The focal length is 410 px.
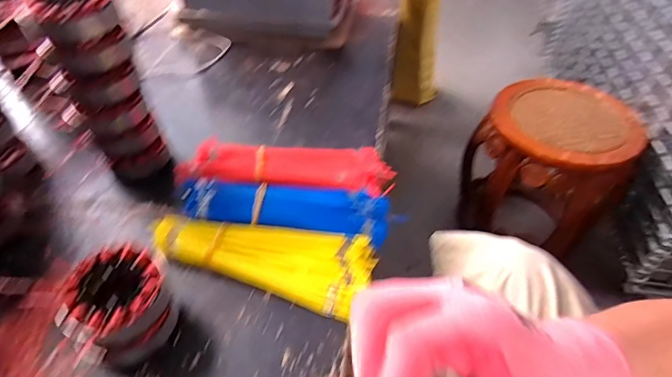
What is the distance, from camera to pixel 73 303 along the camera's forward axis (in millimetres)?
362

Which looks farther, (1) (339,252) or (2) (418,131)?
(2) (418,131)

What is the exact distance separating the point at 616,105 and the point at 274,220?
0.91 metres

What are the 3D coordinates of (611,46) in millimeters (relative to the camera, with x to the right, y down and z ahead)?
(712, -367, 1072)

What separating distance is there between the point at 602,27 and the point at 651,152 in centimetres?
44.5

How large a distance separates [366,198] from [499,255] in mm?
170

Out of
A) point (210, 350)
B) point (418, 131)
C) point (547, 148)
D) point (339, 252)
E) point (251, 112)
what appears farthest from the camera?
point (418, 131)

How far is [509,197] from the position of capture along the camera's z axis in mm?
1240

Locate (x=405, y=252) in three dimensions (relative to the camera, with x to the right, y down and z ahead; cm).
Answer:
(18.5, 17.2, 110.7)

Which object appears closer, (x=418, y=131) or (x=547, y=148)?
(x=547, y=148)

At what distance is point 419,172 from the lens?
1288 mm

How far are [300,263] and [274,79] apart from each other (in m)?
0.38

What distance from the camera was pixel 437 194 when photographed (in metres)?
1.26

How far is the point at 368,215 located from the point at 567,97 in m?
0.73

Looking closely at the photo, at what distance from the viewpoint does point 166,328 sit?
418 millimetres

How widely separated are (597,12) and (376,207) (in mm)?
1065

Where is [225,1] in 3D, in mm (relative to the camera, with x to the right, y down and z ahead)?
(-199, -339, 748)

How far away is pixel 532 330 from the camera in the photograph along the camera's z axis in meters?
0.18

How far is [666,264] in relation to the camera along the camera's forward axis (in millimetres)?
875

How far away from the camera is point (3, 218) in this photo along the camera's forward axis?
0.47 meters

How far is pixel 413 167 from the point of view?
128.5 centimetres

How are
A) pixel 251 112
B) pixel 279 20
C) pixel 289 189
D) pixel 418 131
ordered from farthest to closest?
pixel 418 131
pixel 279 20
pixel 251 112
pixel 289 189
